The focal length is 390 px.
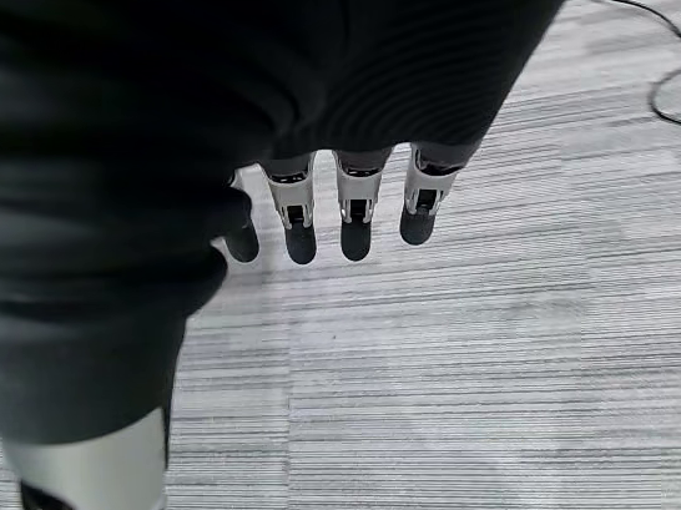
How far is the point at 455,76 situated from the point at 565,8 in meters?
0.968

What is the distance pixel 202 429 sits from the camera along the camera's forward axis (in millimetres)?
610

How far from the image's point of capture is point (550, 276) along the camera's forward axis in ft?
2.082

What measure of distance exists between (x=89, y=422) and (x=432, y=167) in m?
0.119

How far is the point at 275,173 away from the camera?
145 millimetres

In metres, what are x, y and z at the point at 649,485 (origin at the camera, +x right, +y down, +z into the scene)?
(0.414, 0.310, 0.520)

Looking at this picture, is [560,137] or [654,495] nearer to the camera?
[654,495]

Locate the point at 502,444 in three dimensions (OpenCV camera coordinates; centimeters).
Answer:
(23.2, 27.4, 55.9)

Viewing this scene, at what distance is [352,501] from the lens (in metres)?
0.552

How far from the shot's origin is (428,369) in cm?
60.6

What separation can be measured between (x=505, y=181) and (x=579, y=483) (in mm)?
472

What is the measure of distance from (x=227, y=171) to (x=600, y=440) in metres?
0.673

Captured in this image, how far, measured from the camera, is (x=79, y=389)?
0.054 m

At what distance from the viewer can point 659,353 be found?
577 mm

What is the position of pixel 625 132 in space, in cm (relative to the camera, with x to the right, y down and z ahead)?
(48.1, -20.4, 71.1)

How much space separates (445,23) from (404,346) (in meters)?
0.594

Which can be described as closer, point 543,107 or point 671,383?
point 671,383

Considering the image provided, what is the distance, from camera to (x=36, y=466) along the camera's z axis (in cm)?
5.6

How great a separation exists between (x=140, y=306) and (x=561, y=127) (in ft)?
2.703

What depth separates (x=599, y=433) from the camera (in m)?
0.550
